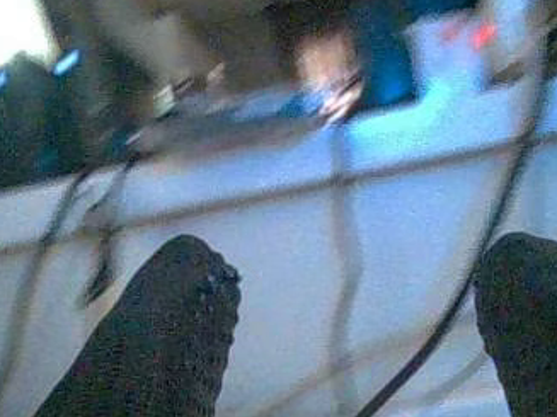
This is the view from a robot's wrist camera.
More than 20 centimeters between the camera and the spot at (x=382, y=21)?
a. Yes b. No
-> a
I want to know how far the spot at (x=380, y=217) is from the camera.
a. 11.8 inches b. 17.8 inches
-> b
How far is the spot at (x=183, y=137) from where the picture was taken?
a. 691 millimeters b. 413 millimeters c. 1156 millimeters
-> b
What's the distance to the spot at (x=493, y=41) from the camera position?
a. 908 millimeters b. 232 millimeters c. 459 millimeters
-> c
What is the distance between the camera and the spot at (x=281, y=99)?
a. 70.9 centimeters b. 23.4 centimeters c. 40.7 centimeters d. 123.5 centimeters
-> c
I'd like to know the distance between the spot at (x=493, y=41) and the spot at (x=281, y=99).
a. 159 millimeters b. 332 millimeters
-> a
